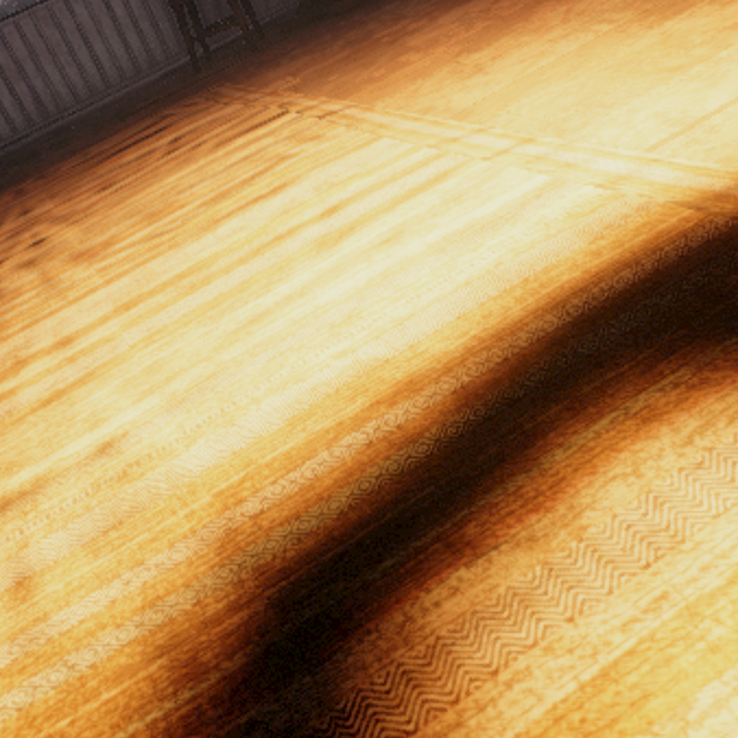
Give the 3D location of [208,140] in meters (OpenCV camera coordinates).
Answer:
(-0.77, -1.08, 3.25)

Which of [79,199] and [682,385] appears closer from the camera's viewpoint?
[682,385]

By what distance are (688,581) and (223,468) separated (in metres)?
0.76

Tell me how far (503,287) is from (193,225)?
131cm

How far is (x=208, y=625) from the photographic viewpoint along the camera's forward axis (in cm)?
99

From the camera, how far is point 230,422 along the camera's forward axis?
1.37m

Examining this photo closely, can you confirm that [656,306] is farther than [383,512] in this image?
Yes

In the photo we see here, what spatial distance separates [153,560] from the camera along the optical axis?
113 centimetres

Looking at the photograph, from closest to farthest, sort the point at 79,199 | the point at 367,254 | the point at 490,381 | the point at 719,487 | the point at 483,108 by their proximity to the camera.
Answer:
the point at 719,487 < the point at 490,381 < the point at 367,254 < the point at 483,108 < the point at 79,199

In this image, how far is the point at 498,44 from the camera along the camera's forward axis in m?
3.09

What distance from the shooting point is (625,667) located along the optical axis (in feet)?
2.62

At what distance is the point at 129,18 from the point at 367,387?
6005 millimetres

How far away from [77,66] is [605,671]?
21.6ft

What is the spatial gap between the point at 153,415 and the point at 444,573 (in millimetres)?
790

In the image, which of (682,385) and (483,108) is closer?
(682,385)

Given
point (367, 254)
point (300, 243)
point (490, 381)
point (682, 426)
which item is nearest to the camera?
point (682, 426)

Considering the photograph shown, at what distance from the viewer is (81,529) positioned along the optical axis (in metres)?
1.24

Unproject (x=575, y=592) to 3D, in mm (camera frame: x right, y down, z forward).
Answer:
(246, 273, 885)

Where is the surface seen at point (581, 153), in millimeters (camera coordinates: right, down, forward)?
(539, -557, 1893)

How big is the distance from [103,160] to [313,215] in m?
2.20

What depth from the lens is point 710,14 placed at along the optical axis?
8.23 feet

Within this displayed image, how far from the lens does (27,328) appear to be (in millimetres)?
2119

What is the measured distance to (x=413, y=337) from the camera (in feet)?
4.65
